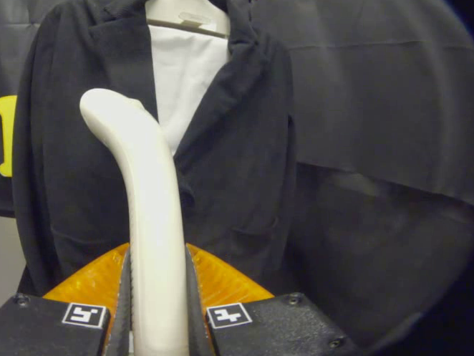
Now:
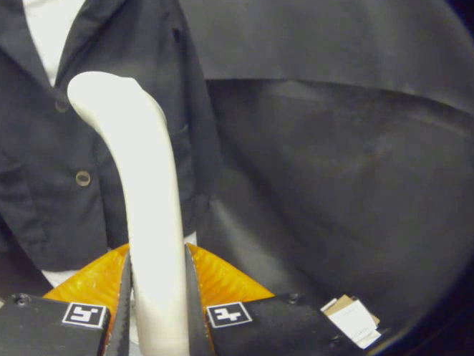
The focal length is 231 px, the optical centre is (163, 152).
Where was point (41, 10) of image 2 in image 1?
[170, 56]
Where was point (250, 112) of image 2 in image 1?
[311, 195]
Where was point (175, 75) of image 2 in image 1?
[280, 165]
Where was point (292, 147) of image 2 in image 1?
[340, 234]
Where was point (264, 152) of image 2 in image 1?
[313, 234]
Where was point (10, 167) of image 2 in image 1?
[91, 235]
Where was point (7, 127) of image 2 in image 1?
[102, 192]
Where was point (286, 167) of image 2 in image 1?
[329, 250]
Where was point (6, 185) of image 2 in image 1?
[78, 251]
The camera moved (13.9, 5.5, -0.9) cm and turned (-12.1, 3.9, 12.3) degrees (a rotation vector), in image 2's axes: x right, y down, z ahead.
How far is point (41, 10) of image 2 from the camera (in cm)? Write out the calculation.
Same point in image 1: (170, 56)
Lens distortion: too large to triangulate
Depth by eye ≈ 24.1 cm
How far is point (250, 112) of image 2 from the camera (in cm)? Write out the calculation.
Same point in image 1: (311, 195)
Lens distortion: too large to triangulate
Depth by eye ≈ 55.1 cm
